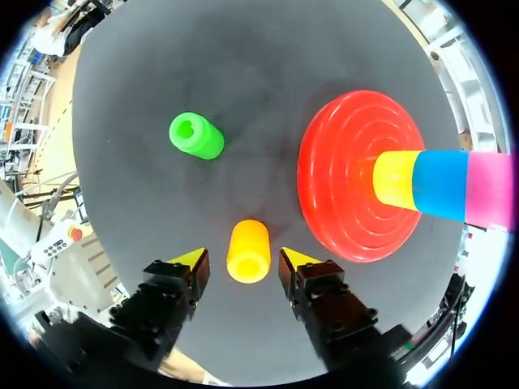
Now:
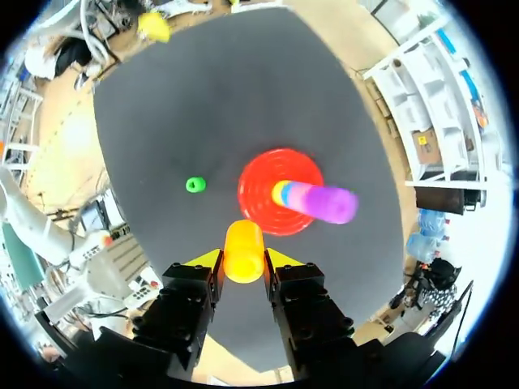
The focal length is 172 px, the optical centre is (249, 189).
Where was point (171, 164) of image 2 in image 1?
[154, 99]
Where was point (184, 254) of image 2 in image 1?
hidden
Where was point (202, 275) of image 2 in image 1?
on the gripper
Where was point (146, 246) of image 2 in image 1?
[110, 253]
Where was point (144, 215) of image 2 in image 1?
[104, 199]
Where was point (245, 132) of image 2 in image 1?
[310, 49]
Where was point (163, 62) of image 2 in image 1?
out of view
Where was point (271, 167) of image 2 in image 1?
[371, 113]
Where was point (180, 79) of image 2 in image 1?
out of view
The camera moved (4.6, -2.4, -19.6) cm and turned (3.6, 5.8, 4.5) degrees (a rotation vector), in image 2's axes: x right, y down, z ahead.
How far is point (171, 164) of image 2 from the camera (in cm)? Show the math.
Same point in image 1: (154, 99)
Lens distortion: too large to triangulate
Depth ≈ 32.7 cm
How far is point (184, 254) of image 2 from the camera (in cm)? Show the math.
Same point in image 1: hidden, so can't triangulate
Depth ≈ 33.9 cm
